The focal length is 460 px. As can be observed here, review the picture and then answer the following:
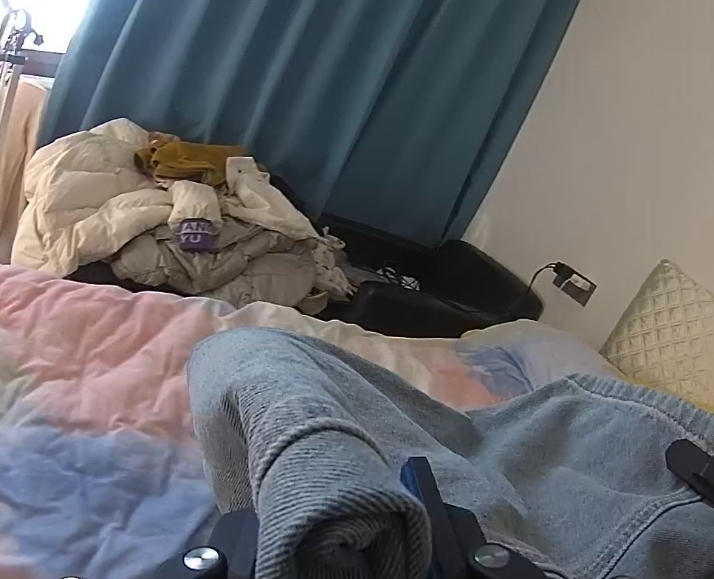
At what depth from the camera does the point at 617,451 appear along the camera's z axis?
0.200 m

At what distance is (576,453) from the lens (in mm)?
204

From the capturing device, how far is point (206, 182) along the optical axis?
1.128 meters

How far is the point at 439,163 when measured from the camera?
1.817 meters

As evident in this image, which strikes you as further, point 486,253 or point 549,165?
point 486,253

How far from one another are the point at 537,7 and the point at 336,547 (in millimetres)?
2111

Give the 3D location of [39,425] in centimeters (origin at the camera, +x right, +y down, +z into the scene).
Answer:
(-32.6, 12.8, 36.5)

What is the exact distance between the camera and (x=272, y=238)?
118.1cm

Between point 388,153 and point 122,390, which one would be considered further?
point 388,153

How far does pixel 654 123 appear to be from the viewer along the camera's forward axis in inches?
48.80

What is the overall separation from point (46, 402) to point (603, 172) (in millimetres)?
1668

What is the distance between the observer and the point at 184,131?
4.615 feet

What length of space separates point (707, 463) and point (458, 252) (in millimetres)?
1756

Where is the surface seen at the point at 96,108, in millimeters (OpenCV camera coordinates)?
(-826, -624, 1215)

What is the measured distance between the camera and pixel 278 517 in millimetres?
78

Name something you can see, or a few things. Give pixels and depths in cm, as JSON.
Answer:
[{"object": "grey jeans", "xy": [565, 487], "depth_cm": 18.4}]

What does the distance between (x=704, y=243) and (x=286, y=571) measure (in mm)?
1414
